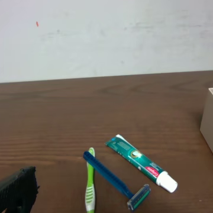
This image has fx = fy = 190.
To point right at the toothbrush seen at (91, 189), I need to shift 4.4 centimetres to the left and 13.9 centimetres down.
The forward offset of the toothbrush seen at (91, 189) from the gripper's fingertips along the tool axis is 11.0 centimetres.
